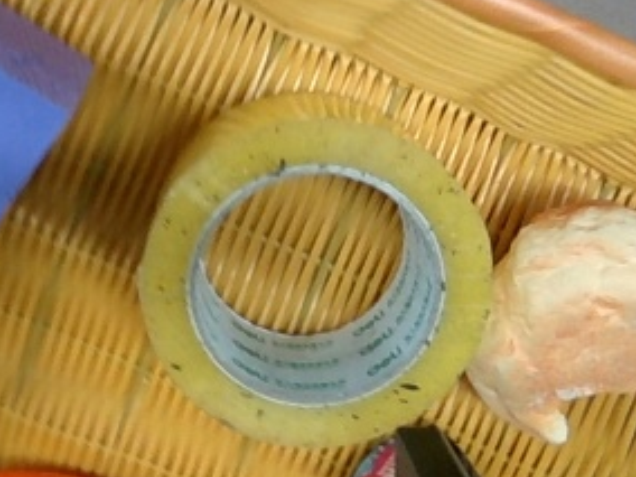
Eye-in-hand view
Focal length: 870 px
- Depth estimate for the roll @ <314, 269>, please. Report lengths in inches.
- 13.2 in
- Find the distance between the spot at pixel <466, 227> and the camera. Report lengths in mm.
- 279 mm
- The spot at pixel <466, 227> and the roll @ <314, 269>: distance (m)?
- 0.075 m
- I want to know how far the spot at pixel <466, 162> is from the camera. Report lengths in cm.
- 32.3 cm
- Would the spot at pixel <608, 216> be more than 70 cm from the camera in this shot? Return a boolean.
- false
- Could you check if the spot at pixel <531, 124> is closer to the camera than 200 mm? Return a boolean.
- false
